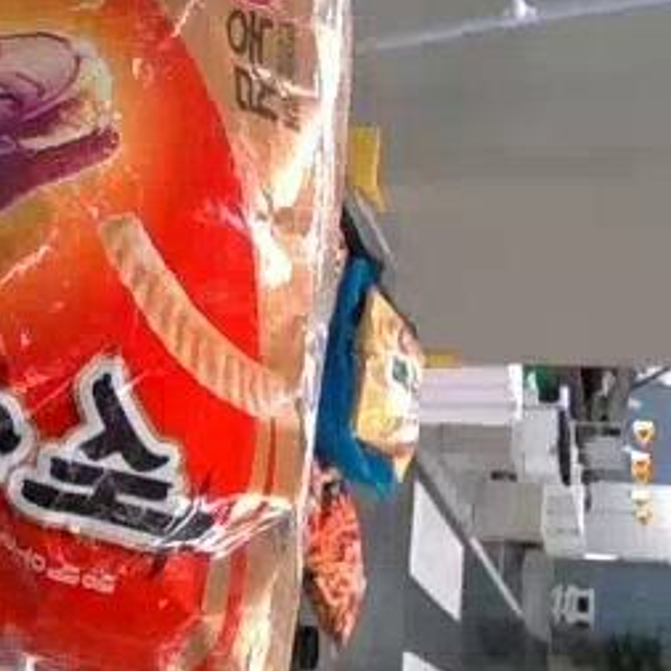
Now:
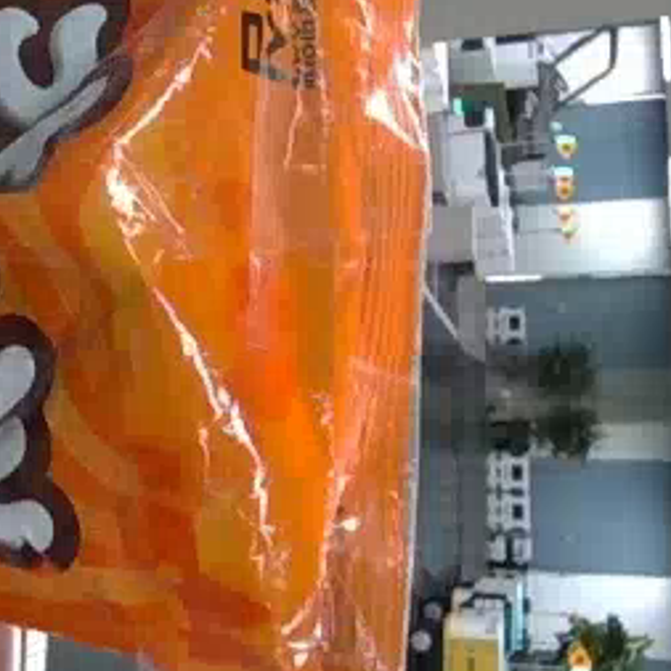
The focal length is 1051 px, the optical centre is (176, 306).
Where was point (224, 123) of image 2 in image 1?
moved
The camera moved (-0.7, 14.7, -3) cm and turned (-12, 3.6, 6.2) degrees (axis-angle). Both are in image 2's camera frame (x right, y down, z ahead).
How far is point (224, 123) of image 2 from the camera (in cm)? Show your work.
Same point in image 1: it moved, so can't triangulate
Estimated depth ≈ 14.6 cm
